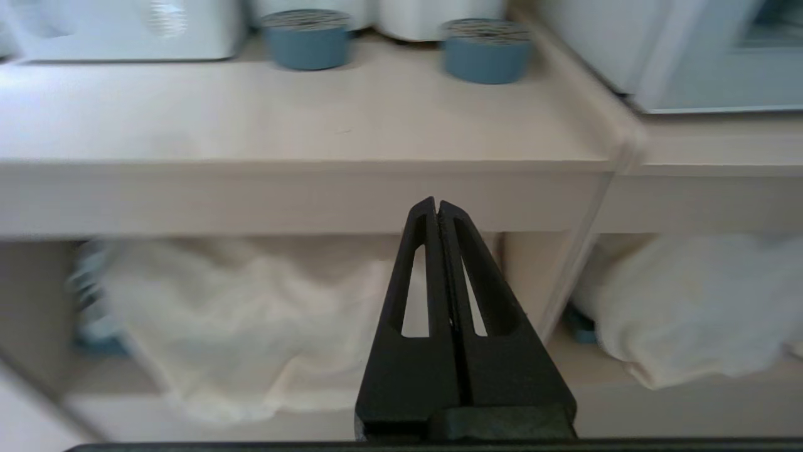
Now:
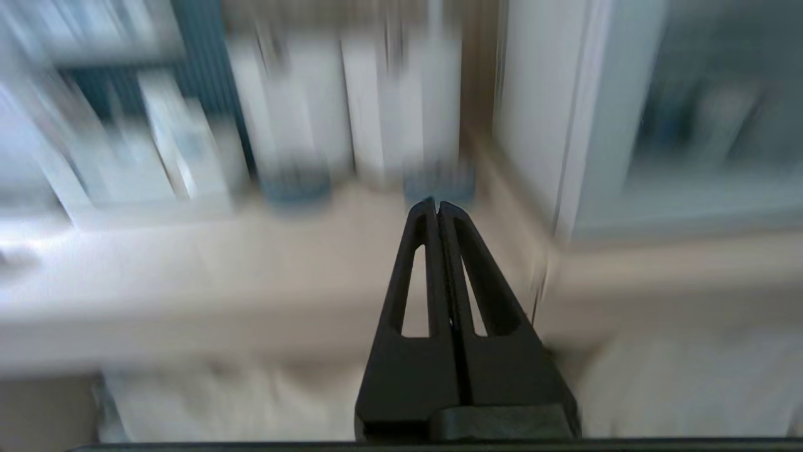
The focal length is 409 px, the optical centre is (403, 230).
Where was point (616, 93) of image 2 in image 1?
out of view
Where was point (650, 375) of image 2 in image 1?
[675, 283]
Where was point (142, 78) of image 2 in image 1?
out of view
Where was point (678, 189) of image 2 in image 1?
[785, 66]
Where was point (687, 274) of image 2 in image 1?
[783, 164]
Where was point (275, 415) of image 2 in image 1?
[281, 309]
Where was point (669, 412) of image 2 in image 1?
[684, 320]
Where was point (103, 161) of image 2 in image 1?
out of view
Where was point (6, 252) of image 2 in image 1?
out of view
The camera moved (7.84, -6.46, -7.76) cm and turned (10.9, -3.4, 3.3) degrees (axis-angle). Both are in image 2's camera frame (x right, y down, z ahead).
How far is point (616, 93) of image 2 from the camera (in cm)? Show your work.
In image 1: out of view, so can't triangulate
Estimated depth ~ 45.3 cm
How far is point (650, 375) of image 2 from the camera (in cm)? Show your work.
In image 1: (675, 283)
Lens distortion: small
With the camera's turn undone = (675, 283) rotated by (-10.9, 3.4, -3.3) degrees = (729, 351)
Shift in x = 729 - 650 = 79 px
Pixels from centre = 729 - 403 = 326 px
Depth = (focal length * move right - pixels from centre * move ahead) / shift = (409 * 7.84 - 326 * (-7.76)) / 79 = (3206.56 - (-2529.76)) / 79 = 5736.32 / 79 = 72.6 cm
